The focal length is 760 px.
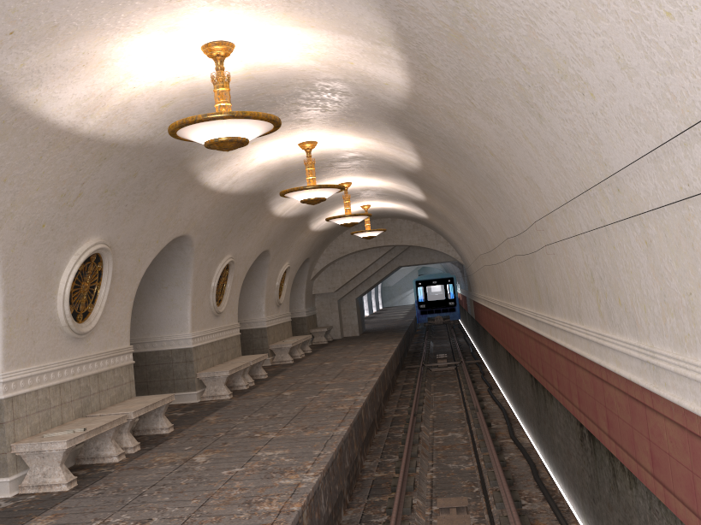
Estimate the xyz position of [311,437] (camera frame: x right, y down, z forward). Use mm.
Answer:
(-477, 2104, 9195)

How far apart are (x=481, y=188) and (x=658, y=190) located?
5.91m

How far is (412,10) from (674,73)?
95.9 inches

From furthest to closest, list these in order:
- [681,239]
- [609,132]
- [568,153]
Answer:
1. [568,153]
2. [609,132]
3. [681,239]

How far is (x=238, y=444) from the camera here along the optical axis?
30.1 feet

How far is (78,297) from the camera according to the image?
9.14 meters

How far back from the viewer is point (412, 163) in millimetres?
11945

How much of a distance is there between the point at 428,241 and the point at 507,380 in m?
9.66

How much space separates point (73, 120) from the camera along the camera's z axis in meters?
6.96

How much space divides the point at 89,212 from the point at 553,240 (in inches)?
204

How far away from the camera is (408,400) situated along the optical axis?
59.5ft

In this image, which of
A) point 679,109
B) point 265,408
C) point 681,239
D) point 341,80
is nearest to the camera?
point 679,109

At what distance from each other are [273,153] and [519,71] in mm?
7641

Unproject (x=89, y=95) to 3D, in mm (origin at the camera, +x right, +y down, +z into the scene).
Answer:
(-2363, -1514, 6740)

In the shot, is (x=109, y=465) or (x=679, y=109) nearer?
(x=679, y=109)

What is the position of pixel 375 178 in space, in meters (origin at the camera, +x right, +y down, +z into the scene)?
(0.51, -1.73, 15.56)

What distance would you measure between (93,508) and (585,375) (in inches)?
177

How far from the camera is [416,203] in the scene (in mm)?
18469

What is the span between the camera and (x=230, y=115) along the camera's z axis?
6.22 metres

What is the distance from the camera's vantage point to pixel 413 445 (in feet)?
41.6

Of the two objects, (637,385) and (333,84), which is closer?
(637,385)

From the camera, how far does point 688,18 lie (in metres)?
2.40

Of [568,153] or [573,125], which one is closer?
[573,125]
